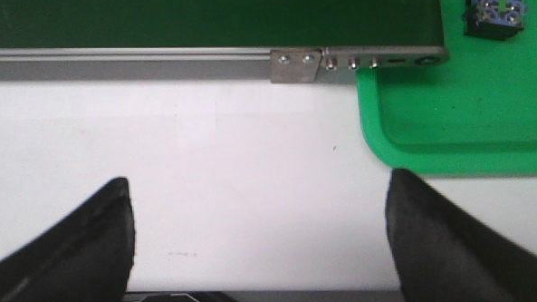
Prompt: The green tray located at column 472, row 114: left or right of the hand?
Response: right

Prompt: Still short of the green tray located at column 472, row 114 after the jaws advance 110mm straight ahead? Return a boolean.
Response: true

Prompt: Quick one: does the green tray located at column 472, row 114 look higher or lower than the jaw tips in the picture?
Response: higher

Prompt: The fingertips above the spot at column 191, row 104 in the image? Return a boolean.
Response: false

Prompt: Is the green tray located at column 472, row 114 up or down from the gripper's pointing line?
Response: down

